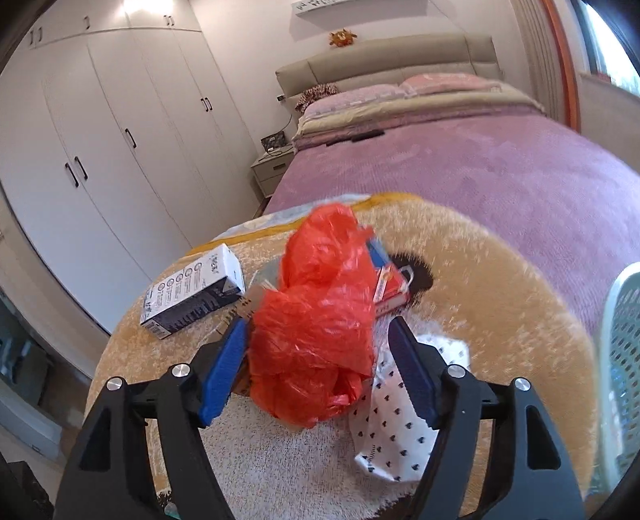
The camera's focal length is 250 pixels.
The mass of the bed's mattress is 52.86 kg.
Input: How far do you reckon the crumpled red plastic bag at 320,321 is from the red packet at 391,289 in inches? Roughly is fine. Spell it out.
Output: Three inches.
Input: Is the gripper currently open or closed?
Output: The gripper is open.
Input: Please determine whether the red packet at 391,289 is closer to the camera than the purple bed at 461,168. Write 1 for yes and 0 for no.
Output: 1
Input: Distance from camera to the white heart-print pouch at 397,433: does it exceed 10 inches? Write 1 for yes and 0 for no.
Output: 0
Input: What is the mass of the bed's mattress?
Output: 52.86 kg
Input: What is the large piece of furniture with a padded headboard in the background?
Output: It is a bed.
Input: i need the depth for the crumpled red plastic bag at 320,321
Report lengths in inches. Roughly is fine. Spell it out.
Output: Four inches.
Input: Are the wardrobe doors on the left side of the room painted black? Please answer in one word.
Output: No
